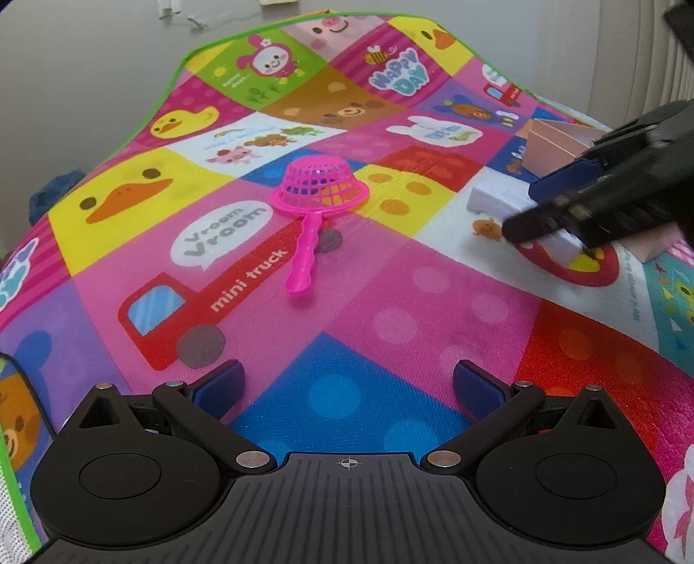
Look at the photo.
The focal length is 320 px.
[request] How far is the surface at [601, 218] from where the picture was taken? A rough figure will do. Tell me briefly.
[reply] 10 cm.
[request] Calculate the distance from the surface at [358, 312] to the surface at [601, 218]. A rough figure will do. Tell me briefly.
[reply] Close to 13 cm.
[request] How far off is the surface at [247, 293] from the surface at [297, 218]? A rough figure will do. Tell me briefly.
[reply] Looks like 8 cm.
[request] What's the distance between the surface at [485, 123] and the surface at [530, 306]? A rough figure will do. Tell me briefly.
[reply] Approximately 46 cm.
